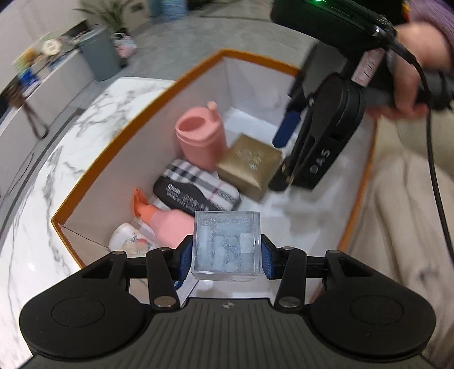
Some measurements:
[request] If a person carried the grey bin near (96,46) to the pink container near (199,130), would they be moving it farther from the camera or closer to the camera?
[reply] closer
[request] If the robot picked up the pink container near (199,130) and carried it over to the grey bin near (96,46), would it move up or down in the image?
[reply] up
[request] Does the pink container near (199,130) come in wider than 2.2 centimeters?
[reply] yes
